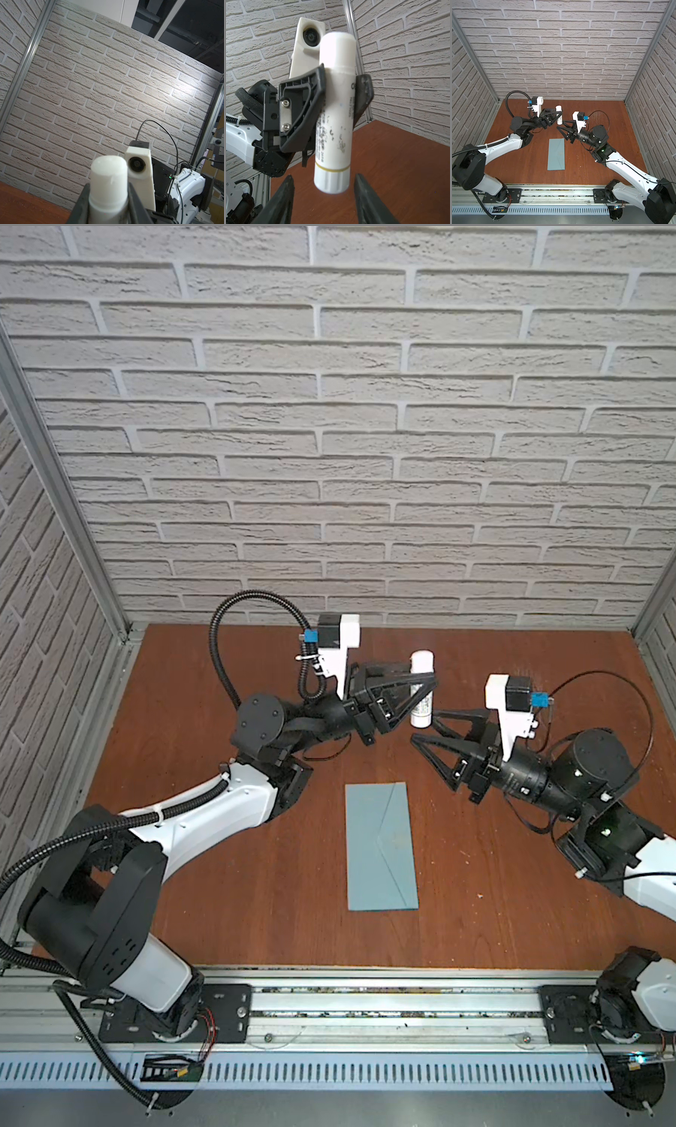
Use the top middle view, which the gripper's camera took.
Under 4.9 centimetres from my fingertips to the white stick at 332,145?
yes
